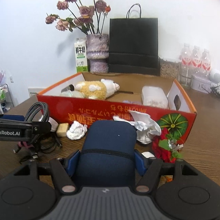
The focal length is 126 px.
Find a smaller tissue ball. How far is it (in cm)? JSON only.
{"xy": [76, 131], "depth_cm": 23.2}
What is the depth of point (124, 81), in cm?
40.3
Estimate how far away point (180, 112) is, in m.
0.175
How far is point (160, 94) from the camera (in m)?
0.311
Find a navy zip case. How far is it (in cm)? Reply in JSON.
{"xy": [109, 144], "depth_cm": 13.3}
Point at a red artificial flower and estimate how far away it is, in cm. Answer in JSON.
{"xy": [165, 145], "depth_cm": 15.8}
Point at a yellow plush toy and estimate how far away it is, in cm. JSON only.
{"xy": [96, 89], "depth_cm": 32.8}
